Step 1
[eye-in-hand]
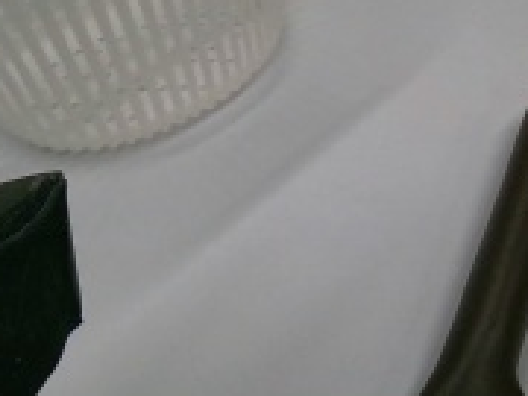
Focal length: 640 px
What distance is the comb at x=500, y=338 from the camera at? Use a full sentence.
The distance between the lens and the comb at x=500, y=338 is 15.5 centimetres.
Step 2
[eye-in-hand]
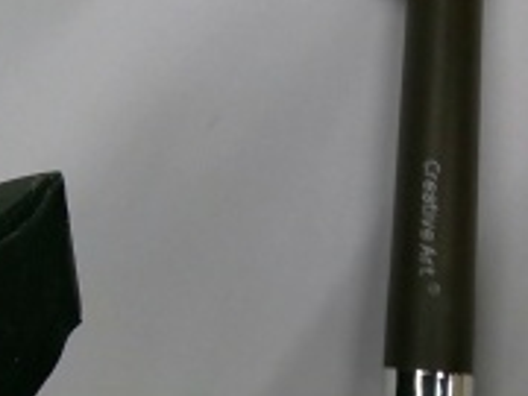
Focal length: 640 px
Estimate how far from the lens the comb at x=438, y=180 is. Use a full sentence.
Looking through the camera, the comb at x=438, y=180 is about 13.7 centimetres away.
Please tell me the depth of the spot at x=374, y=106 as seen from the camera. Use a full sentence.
The estimated depth of the spot at x=374, y=106 from the camera is 15.9 centimetres.
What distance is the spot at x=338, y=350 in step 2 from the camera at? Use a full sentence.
The estimated depth of the spot at x=338, y=350 in step 2 from the camera is 14.8 centimetres.
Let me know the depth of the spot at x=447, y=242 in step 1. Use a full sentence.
The spot at x=447, y=242 in step 1 has a depth from the camera of 19.2 centimetres.
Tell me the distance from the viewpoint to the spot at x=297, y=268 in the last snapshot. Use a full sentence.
The spot at x=297, y=268 in the last snapshot is at a depth of 15.4 centimetres.
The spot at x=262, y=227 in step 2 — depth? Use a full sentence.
The depth at the spot at x=262, y=227 in step 2 is 15.7 centimetres.
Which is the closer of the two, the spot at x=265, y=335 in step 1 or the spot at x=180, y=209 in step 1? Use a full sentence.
Between the spot at x=180, y=209 in step 1 and the spot at x=265, y=335 in step 1, the nearer to the camera turns out to be the spot at x=265, y=335 in step 1.
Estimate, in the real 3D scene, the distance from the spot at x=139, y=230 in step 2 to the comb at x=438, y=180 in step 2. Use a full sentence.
Between the spot at x=139, y=230 in step 2 and the comb at x=438, y=180 in step 2, the distance is 7.4 centimetres.
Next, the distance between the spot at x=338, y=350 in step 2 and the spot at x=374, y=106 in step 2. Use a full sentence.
The distance separating the spot at x=338, y=350 in step 2 and the spot at x=374, y=106 in step 2 is roughly 6.0 centimetres.
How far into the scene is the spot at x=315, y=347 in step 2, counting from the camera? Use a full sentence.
The distance from the camera to the spot at x=315, y=347 in step 2 is 14.9 centimetres.
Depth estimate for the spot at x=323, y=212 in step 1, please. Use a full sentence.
The image puts the spot at x=323, y=212 in step 1 at a depth of 20.6 centimetres.
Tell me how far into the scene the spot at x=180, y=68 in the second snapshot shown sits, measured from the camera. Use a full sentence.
The spot at x=180, y=68 in the second snapshot shown sits 17.1 centimetres from the camera.
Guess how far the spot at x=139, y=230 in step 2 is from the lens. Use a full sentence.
The image puts the spot at x=139, y=230 in step 2 at a depth of 16.3 centimetres.
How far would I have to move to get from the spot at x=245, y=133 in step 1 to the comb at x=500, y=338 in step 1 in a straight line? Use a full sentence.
As the crow flies, the spot at x=245, y=133 in step 1 to the comb at x=500, y=338 in step 1 is 12.0 centimetres.
